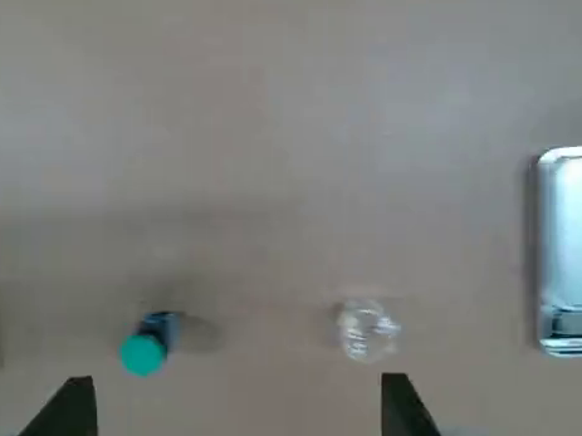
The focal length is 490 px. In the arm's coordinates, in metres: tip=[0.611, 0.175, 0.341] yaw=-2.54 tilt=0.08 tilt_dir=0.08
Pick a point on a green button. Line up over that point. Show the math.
Green button: pixel (145, 348)
Going straight down, the gripper lands at: (285, 235)
Offset right in the image: about -0.122 m
Offset up in the image: about -0.092 m
Image right, in the arm's axes = (cos(yaw), sin(yaw)) = (cos(-2.54), sin(-2.54)) = (-0.824, -0.566)
Image up, in the arm's axes = (-sin(yaw), cos(yaw)) = (0.566, -0.824)
Move = offset right * image right + offset up * image up = -0.122 * (-0.824, -0.566) + (-0.092) * (0.566, -0.824) = (0.048, 0.145) m
Goal = tip + move = (0.611, 0.175) + (0.048, 0.145) = (0.659, 0.320) m
Distance to move = sqrt(0.048^2 + 0.145^2) = 0.153 m
Lined up already (within 0.02 m)? 0.153 >= 0.02, so no
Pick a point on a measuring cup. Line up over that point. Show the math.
Measuring cup: pixel (366, 328)
Going straight down, the gripper lands at: (285, 235)
Offset right in the image: about 0.082 m
Offset up in the image: about -0.095 m
Image right, in the arm's axes = (cos(yaw), sin(yaw)) = (cos(-2.54), sin(-2.54)) = (-0.824, -0.566)
Image up, in the arm's axes = (-sin(yaw), cos(yaw)) = (0.566, -0.824)
Move = offset right * image right + offset up * image up = 0.082 * (-0.824, -0.566) + (-0.095) * (0.566, -0.824) = (-0.121, 0.032) m
Goal = tip + move = (0.611, 0.175) + (-0.121, 0.032) = (0.490, 0.207) m
Distance to move = sqrt((-0.121)^2 + 0.032^2) = 0.125 m
Lined up already (within 0.02 m)? 0.125 >= 0.02, so no
